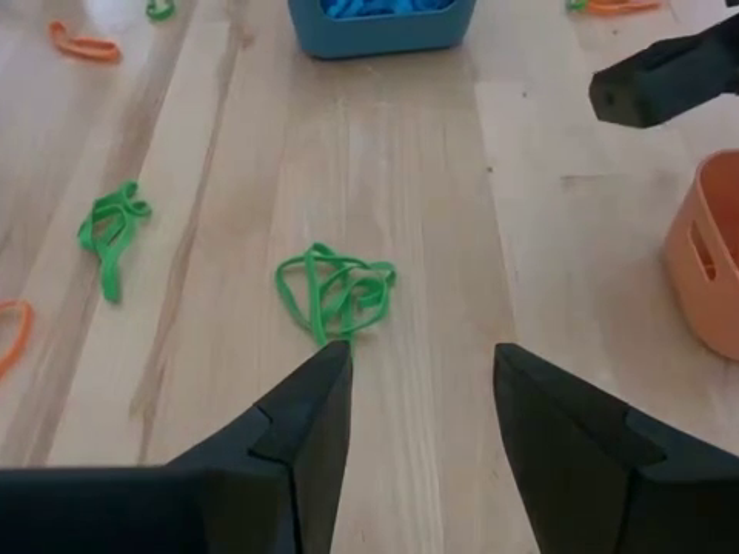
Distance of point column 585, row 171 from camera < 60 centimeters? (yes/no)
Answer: Yes.
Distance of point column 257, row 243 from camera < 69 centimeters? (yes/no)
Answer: Yes.
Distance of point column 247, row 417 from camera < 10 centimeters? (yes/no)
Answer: Yes.
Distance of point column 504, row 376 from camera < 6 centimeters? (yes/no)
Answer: No.
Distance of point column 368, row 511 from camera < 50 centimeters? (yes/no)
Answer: Yes.
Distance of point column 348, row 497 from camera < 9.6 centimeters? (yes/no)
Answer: No.
